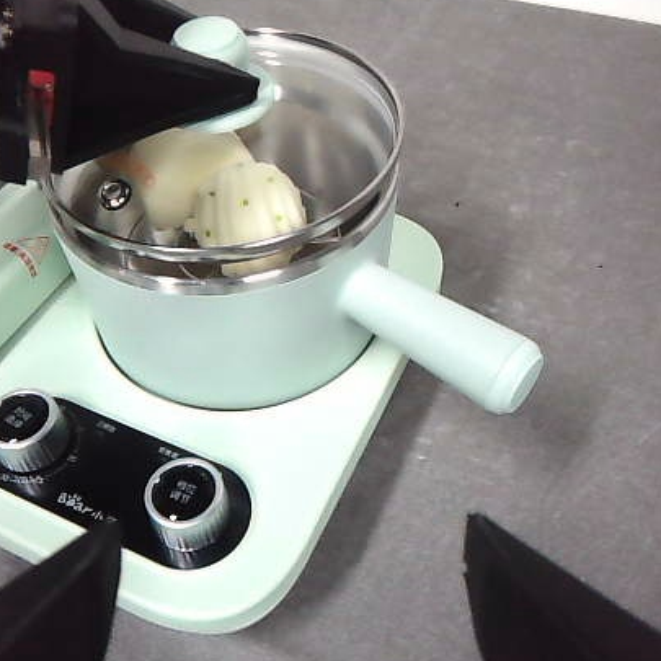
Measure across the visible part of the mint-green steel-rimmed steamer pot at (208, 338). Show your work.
Physical size: about 14.6 cm
Edges: (120, 366), (393, 214)
Size in pixels = sqrt((393 - 120)^2 + (366 - 214)^2) = 312 px
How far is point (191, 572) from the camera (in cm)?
29.8
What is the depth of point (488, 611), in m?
0.107
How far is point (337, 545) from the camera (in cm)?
36.2
